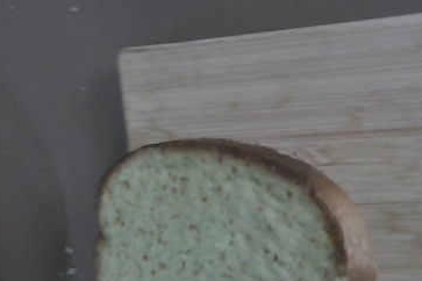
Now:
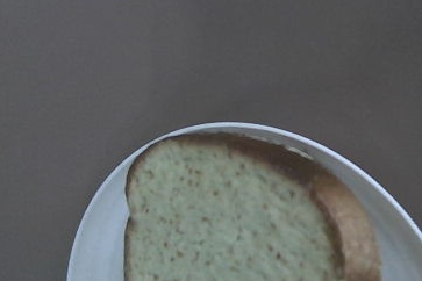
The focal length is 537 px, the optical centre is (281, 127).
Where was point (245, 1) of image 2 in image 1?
out of view
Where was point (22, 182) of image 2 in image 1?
out of view
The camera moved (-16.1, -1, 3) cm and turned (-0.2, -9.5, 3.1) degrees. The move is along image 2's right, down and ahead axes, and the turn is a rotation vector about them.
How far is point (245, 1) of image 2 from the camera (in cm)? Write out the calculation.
Same point in image 1: out of view, so can't triangulate
Depth by eye ≈ 26.4 cm
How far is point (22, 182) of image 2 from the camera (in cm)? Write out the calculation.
Same point in image 1: out of view, so can't triangulate
Depth by eye ≈ 33.3 cm
